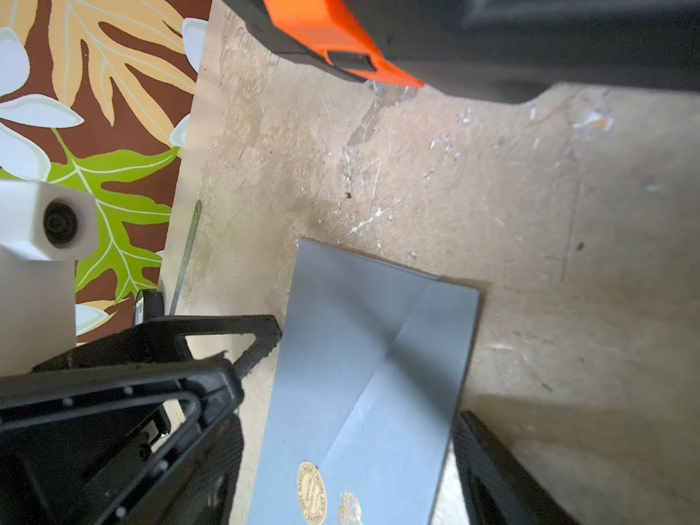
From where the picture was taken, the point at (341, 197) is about 6.0 inches away.
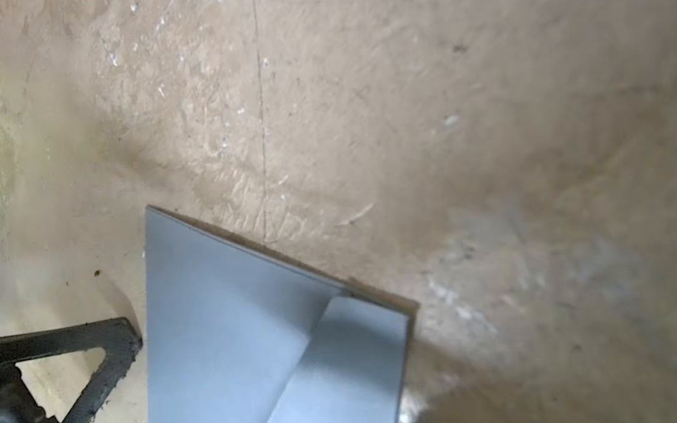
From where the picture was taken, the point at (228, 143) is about 4.8 inches away.
